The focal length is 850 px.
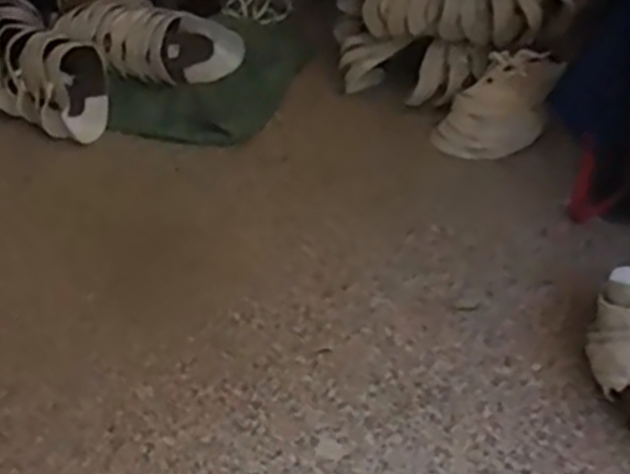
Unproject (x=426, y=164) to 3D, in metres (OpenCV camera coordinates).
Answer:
(0.206, -0.137, 1.627)

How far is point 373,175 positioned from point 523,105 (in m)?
0.33

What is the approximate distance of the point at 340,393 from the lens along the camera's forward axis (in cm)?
114.2

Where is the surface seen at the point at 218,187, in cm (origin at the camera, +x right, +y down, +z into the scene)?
(-17.5, -8.9, 153.1)

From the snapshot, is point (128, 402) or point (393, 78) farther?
point (393, 78)

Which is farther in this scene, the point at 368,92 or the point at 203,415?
the point at 368,92

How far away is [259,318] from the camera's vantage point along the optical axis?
123.9 cm

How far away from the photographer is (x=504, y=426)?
1119mm

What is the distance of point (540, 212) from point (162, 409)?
766mm

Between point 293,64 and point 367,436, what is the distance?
3.369 ft

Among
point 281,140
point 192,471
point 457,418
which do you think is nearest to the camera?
point 192,471

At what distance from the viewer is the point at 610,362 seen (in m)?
1.14

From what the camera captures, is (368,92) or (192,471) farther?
(368,92)

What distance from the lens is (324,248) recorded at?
1393 mm

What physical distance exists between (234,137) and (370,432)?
0.75 meters

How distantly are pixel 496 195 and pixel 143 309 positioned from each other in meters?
0.68

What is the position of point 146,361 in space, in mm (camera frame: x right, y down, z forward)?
(-235, 174, 1165)

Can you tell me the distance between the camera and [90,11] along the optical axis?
176.2cm

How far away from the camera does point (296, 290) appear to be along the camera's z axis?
1.29 metres

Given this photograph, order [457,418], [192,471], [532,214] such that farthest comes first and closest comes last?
1. [532,214]
2. [457,418]
3. [192,471]

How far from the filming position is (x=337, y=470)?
3.404ft

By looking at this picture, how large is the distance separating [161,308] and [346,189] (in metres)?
0.44

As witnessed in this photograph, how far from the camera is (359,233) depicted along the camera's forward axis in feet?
4.69
